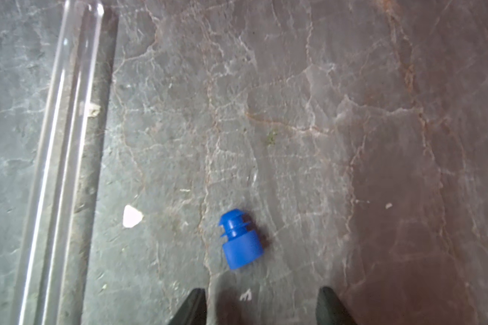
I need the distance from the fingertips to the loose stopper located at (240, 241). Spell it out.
One inch.
